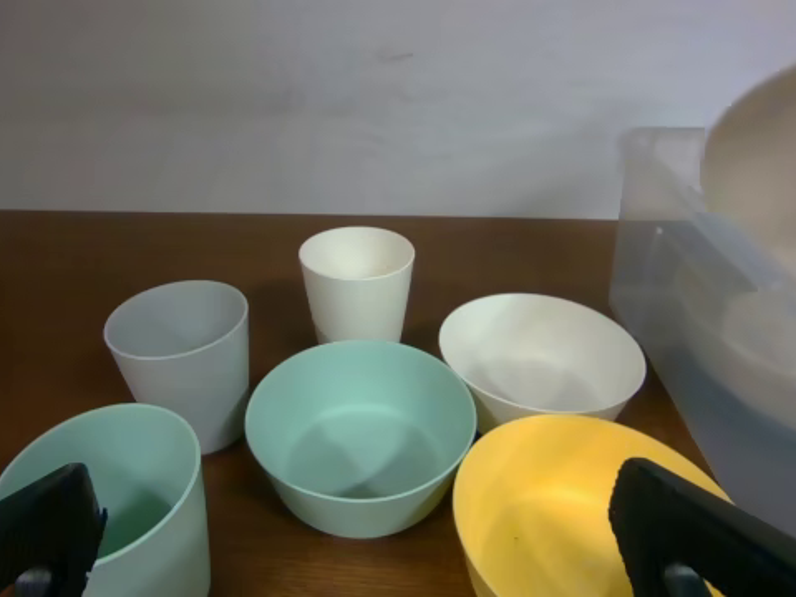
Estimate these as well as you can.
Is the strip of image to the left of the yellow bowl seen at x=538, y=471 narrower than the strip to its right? no
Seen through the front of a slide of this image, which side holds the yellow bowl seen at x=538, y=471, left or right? right
